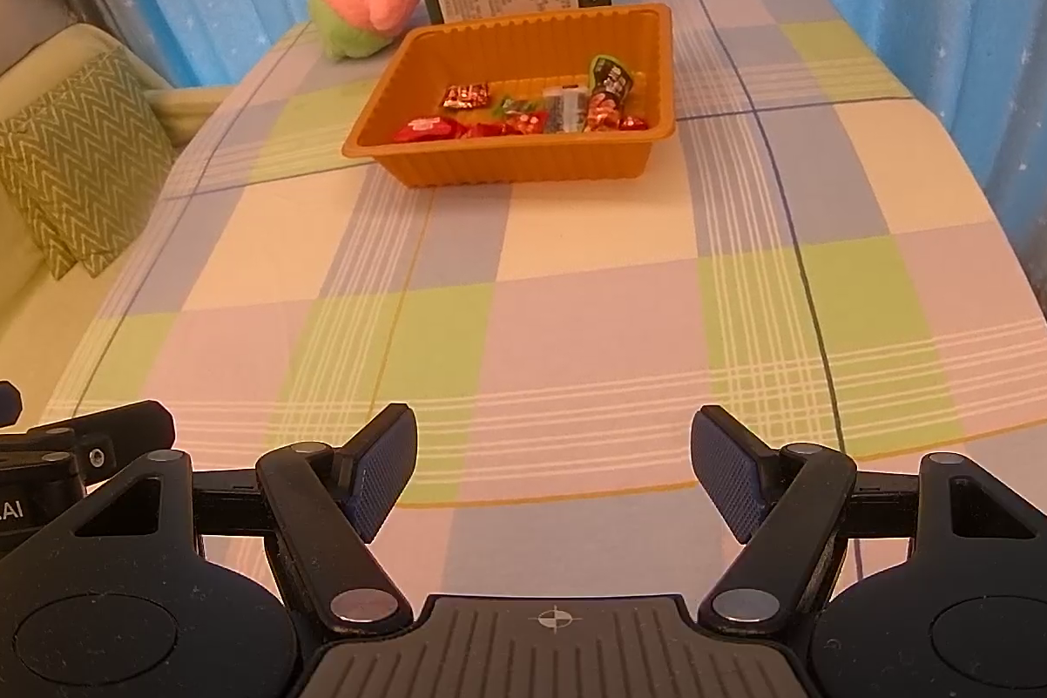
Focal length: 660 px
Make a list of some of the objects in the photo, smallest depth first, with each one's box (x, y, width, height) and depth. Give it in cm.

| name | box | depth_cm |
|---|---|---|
| red snack packet | [393, 116, 70, 28] | 55.8 |
| red snack packet | [506, 110, 42, 24] | 57.3 |
| red snack packet | [441, 83, 49, 28] | 63.5 |
| orange plastic basket | [342, 3, 333, 183] | 64.4 |

